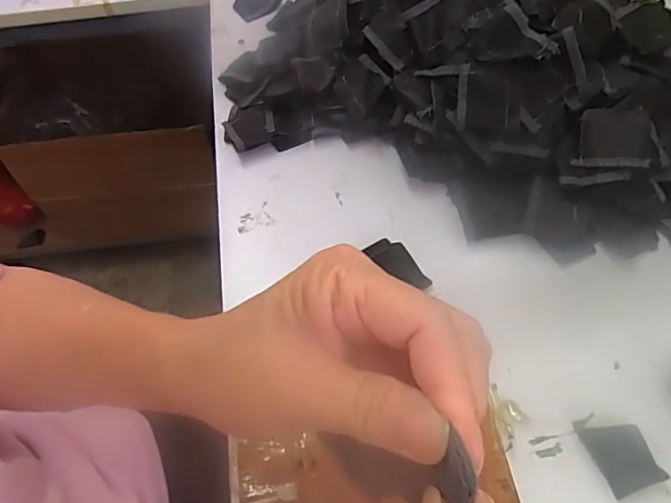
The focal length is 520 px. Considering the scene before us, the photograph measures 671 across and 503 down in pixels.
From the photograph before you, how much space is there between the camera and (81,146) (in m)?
0.91

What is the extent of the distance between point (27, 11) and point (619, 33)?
68.6 centimetres

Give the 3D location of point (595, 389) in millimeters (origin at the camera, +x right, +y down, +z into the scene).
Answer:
(187, 98, 395)

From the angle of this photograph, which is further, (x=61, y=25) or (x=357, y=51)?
(x=61, y=25)

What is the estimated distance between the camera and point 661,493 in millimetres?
363

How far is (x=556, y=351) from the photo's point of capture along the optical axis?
0.41 m

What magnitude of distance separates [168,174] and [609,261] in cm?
80.4

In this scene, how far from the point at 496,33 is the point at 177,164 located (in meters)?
0.72

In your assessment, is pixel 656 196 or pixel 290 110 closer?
pixel 656 196

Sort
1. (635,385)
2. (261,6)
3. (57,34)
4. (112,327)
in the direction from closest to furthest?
(112,327) → (635,385) → (261,6) → (57,34)

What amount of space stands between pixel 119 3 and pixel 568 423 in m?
0.68

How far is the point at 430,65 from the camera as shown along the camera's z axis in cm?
43.4

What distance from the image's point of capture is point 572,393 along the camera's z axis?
1.293 feet

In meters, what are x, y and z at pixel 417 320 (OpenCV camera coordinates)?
(0.024, 0.020, 0.156)

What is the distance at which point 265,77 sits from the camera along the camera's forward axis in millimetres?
524

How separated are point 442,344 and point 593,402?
29.2cm

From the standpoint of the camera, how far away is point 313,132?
500mm

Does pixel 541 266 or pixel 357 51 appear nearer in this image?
pixel 541 266

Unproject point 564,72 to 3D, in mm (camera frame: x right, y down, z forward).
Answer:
(183, -146, 417)

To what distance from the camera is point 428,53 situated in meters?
0.43

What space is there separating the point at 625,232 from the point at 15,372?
1.477ft

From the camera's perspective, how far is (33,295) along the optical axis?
0.27 meters

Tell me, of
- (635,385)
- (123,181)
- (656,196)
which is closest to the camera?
(635,385)
